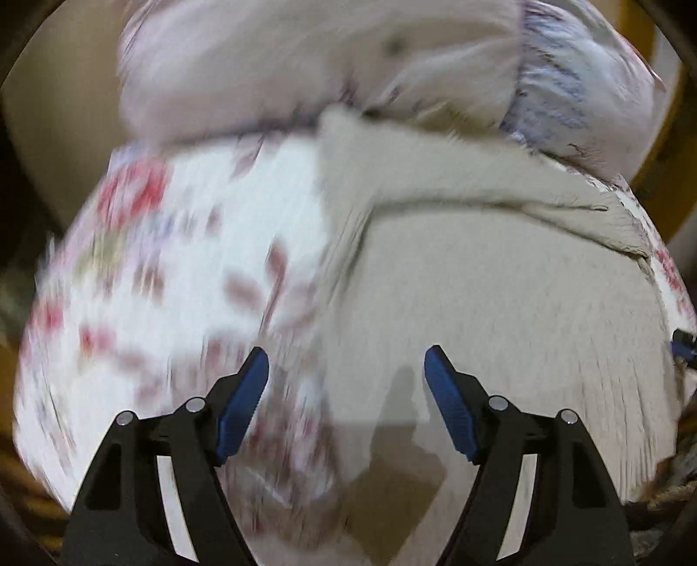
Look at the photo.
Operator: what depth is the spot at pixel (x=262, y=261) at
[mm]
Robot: Approx. 199 mm
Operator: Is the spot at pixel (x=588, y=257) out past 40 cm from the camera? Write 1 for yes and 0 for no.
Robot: 0
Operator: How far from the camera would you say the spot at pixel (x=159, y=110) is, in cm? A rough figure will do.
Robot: Approx. 23 cm
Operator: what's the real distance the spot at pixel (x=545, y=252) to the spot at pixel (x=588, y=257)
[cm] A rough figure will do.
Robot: Approx. 7 cm
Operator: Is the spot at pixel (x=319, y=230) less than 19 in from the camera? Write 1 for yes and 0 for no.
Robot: 1
